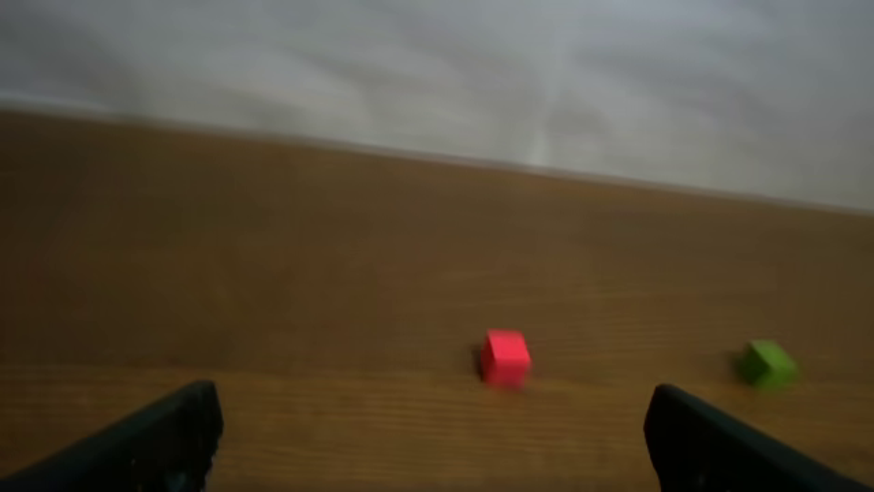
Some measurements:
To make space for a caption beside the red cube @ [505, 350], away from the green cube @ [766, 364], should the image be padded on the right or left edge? Left.
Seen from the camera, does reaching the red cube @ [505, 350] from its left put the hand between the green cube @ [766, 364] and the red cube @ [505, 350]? No.
